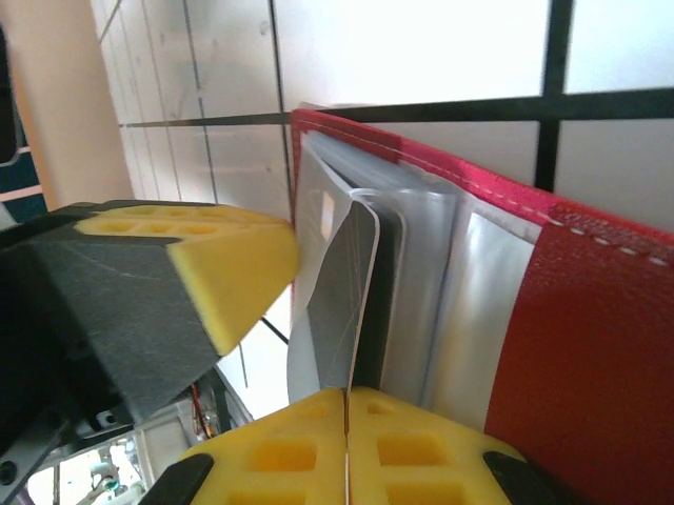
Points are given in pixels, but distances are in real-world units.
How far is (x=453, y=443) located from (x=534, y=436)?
0.49 inches

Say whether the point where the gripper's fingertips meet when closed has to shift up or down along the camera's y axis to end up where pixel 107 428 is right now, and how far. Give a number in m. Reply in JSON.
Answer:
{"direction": "down", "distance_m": 0.019}

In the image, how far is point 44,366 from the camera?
0.118 m

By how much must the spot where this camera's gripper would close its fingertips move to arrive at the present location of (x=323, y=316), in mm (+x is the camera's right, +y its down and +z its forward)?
(-5, -20, 10)

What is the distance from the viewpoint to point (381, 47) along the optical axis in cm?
9.6

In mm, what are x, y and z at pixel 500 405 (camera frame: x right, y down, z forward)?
(27, 25, 69)

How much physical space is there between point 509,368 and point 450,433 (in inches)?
0.57

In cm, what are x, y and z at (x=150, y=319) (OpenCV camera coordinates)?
(-5.0, 1.7, 11.2)

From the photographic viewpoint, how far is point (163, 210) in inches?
5.50

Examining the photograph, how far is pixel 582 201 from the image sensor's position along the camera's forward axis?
0.065m

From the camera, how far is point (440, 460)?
6.7 cm

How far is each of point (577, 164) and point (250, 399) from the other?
0.268 metres

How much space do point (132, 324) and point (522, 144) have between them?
104mm

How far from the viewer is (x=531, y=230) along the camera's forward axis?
0.062 metres

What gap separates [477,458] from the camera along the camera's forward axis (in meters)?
0.061

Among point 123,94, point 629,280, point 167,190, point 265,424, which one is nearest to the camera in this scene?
point 629,280

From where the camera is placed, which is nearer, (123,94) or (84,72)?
(123,94)

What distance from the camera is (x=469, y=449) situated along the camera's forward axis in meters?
0.064

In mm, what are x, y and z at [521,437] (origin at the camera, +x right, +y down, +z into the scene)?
(30, 29, 66)

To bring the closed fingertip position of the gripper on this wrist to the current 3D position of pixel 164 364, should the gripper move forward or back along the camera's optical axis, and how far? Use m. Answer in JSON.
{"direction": "forward", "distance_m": 0.024}

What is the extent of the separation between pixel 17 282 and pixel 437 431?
0.112 meters

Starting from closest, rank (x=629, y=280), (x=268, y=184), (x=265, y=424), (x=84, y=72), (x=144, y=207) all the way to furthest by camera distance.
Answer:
(x=629, y=280) < (x=265, y=424) < (x=144, y=207) < (x=268, y=184) < (x=84, y=72)

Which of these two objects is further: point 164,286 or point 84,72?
point 84,72

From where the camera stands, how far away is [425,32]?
0.084m

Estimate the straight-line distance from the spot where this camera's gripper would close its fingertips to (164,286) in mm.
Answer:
56

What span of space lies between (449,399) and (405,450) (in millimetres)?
14

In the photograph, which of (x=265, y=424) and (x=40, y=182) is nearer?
(x=265, y=424)
